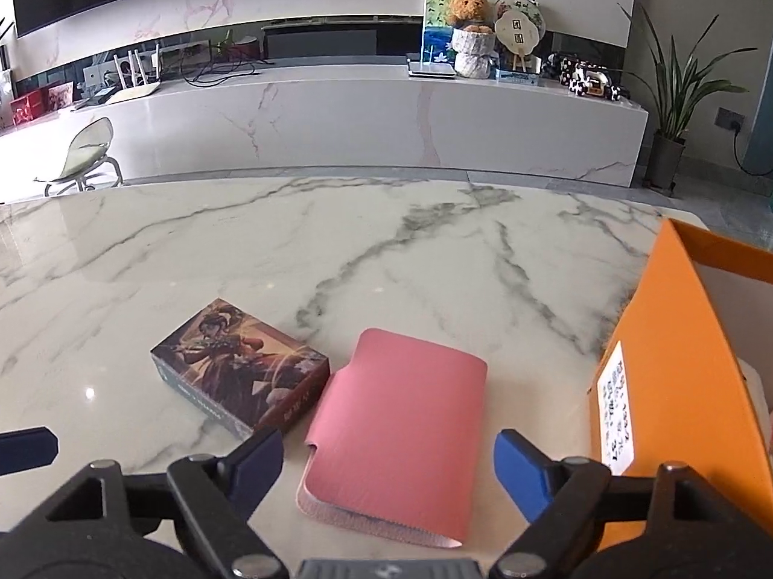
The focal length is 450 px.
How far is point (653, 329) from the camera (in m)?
0.164
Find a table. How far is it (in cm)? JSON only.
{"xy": [218, 248], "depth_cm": 34.0}
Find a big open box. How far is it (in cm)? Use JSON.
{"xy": [682, 381], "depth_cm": 13.1}
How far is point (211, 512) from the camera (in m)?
0.070
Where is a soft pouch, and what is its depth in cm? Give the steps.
Pixel: (399, 435)
Edges: (313, 417), (479, 456)
Size in the image = √((479 − 313)² + (456 − 417)²) = 171 px
Real size ≈ 7.8 cm
Distance = focal length × real size / size in the image = 450 × 7.8 / 171 = 20.5 cm
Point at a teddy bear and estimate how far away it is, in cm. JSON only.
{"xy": [468, 7], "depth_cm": 115.2}
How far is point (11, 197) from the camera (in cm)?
139.2
